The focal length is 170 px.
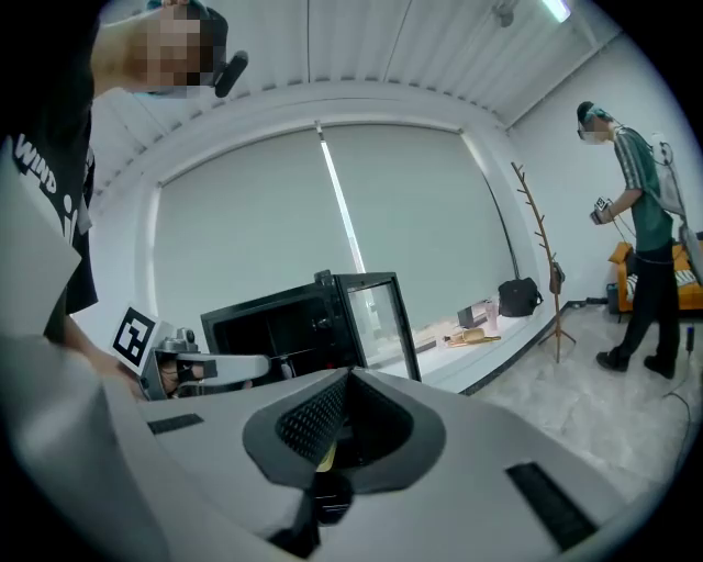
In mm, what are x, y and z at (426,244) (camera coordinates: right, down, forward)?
(578, -304, 1213)

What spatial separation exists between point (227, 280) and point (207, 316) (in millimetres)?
823

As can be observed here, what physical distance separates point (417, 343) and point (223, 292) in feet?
4.85

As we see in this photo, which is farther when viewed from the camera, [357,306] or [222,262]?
[222,262]

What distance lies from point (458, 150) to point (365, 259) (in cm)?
173.6

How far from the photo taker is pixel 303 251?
1.09 metres

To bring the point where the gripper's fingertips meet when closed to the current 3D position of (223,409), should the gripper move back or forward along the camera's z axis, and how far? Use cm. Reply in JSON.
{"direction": "back", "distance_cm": 5.6}

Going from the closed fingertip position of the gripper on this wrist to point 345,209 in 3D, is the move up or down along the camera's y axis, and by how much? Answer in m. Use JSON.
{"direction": "up", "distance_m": 0.593}

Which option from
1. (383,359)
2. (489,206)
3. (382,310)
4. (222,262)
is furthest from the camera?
(489,206)

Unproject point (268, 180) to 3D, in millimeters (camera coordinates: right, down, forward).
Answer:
(-650, -796, 1085)

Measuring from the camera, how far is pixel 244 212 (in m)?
1.05

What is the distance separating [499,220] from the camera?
137.5cm

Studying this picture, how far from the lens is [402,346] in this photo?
2.007 ft

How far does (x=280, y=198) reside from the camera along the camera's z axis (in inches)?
42.90

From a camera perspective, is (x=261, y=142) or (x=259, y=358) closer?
(x=259, y=358)

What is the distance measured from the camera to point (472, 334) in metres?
1.07

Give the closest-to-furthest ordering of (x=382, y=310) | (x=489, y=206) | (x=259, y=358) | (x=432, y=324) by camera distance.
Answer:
(x=259, y=358)
(x=382, y=310)
(x=432, y=324)
(x=489, y=206)

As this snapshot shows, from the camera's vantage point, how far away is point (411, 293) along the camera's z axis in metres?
1.17

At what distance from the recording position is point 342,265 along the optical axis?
3.670 ft

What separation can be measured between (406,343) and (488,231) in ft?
5.03

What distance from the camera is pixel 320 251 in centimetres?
110.5

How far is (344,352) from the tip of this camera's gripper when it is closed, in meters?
0.25

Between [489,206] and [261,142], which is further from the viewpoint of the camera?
[489,206]

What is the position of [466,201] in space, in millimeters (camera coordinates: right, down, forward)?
(1091, -786, 1316)

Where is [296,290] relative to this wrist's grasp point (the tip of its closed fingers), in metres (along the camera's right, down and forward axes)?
(-0.124, -0.036, 0.267)

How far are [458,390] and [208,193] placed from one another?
2.44 m

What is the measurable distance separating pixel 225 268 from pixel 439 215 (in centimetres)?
172.0
